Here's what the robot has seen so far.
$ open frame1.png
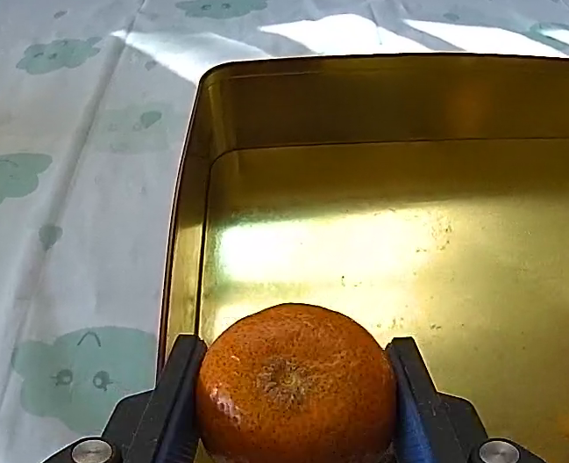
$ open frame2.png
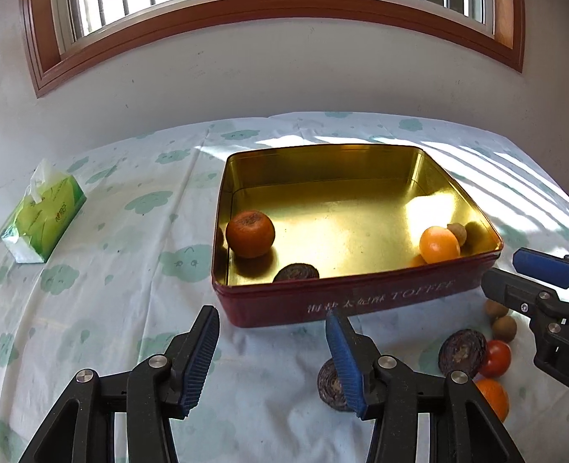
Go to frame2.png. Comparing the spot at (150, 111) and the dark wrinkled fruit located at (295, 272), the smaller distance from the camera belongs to the dark wrinkled fruit located at (295, 272).
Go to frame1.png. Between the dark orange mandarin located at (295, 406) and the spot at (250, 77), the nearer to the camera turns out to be the dark orange mandarin located at (295, 406).
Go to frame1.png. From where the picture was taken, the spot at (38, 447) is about 16.1 centimetres away.
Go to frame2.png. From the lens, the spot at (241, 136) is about 42.7 centimetres away.
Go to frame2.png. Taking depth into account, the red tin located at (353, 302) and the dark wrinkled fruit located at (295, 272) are 4.7 centimetres apart.
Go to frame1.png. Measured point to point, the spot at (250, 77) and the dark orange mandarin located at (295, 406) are 15.7 centimetres apart.
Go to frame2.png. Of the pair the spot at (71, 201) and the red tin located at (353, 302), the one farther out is the spot at (71, 201).
